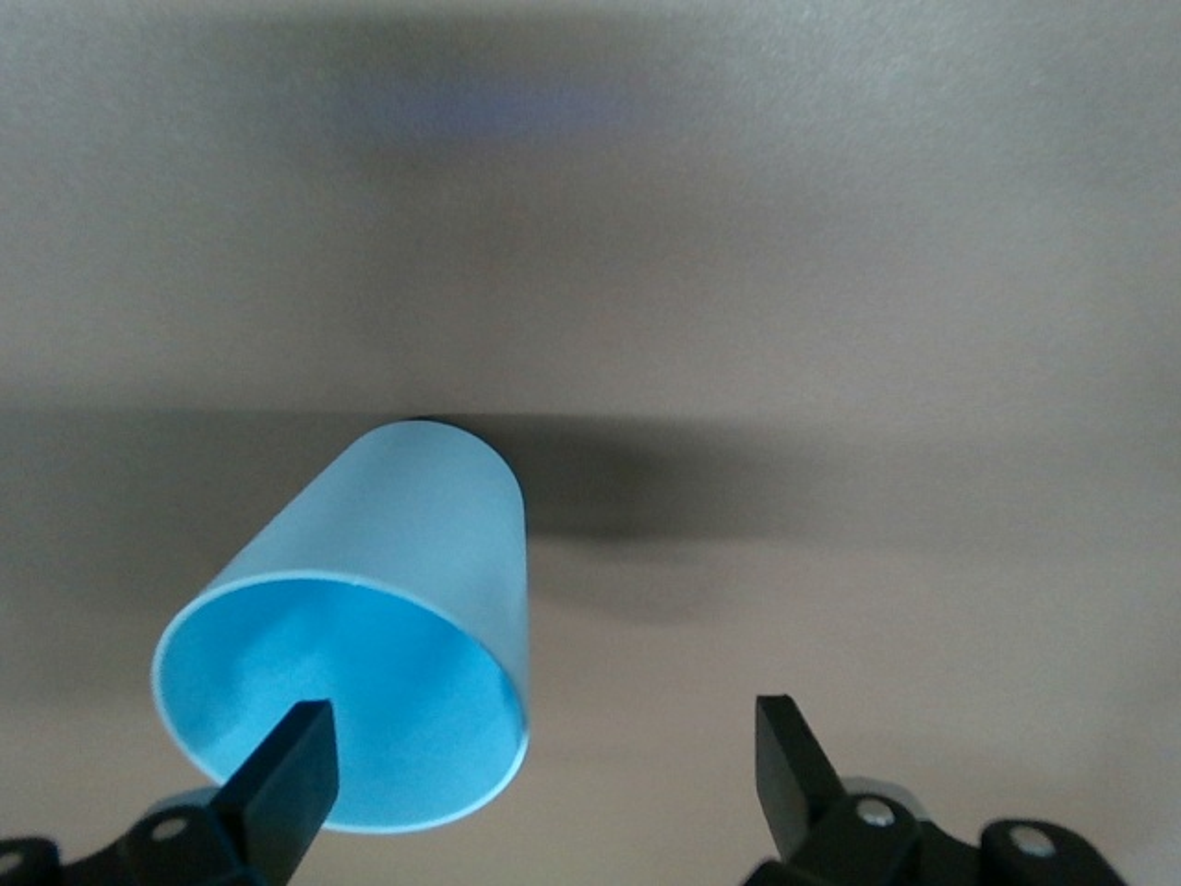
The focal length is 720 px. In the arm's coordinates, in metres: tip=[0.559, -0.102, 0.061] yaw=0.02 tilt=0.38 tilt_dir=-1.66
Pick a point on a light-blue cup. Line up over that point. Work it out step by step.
Light-blue cup: pixel (382, 637)
Spot straight below the gripper: (568, 527)
Error right in the picture ~ -0.053 m
Error up in the picture ~ -0.018 m
Picture right, in the arm's axes = (cos(yaw), sin(yaw)) = (cos(0.02), sin(0.02)) = (1.000, 0.020)
Picture up, in the arm's axes = (-sin(yaw), cos(yaw)) = (-0.020, 1.000)
Move = error right * picture right + error up * picture up = -0.053 * (1.000, 0.020) + (-0.018) * (-0.020, 1.000) = (-0.053, -0.019) m
Target = tip + move = (0.559, -0.102) + (-0.053, -0.019) = (0.506, -0.121) m
Distance to move = sqrt((-0.053)**2 + (-0.019)**2) = 0.056 m
Lined up before moving (within 0.02 m)? 0.056 >= 0.02, so no
